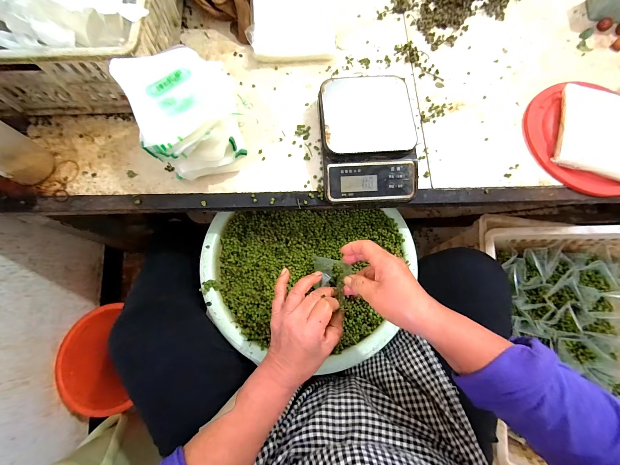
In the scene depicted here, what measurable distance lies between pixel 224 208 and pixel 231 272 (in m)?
0.124

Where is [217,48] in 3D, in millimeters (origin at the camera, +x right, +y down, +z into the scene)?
(-184, -368, 529)

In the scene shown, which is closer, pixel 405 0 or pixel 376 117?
pixel 376 117

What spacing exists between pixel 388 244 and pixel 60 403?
0.839 meters

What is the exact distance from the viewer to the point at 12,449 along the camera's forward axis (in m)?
0.528

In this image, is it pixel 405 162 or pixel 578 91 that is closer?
pixel 405 162

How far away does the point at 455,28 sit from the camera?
0.554m

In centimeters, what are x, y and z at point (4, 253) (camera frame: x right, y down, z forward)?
(-62.3, 4.3, 54.2)

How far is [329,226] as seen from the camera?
0.535 meters

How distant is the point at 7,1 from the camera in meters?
0.344

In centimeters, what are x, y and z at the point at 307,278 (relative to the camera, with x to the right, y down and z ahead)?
(-0.3, 6.2, 35.9)

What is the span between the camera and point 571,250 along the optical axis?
0.586 m

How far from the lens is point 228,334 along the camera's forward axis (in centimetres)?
42.8

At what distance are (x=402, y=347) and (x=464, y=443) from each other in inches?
5.34

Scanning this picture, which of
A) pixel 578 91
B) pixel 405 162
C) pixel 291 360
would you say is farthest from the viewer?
pixel 578 91

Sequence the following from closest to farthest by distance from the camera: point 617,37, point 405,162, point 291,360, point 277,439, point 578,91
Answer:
point 291,360 → point 277,439 → point 405,162 → point 578,91 → point 617,37

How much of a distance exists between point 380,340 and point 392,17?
0.645 m

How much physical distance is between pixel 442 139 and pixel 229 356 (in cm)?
54.8

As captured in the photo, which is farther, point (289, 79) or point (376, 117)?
point (289, 79)

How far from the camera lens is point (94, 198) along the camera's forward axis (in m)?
0.439

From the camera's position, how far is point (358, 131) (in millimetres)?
429

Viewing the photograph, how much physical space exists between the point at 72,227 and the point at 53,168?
197 millimetres

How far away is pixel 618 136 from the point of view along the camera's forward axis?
18.46 inches
